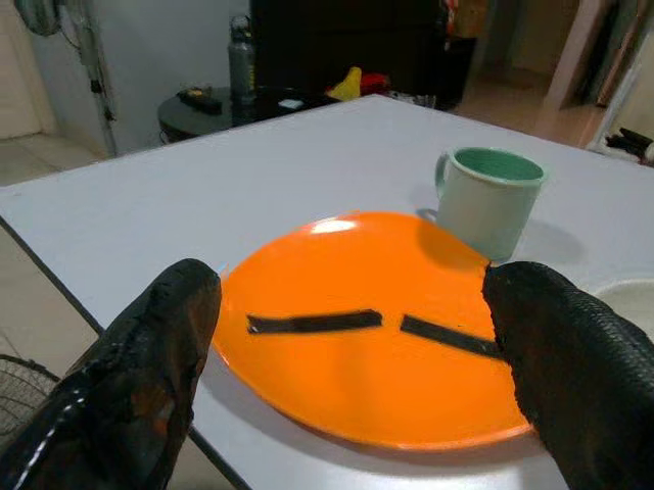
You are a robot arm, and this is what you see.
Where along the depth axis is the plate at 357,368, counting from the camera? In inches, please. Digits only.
10.2
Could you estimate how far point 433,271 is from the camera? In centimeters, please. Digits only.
34.1
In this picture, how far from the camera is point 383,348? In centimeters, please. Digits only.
27.3
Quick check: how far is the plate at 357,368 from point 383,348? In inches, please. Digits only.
1.0
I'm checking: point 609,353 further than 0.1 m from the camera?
no
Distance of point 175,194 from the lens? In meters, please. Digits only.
0.440
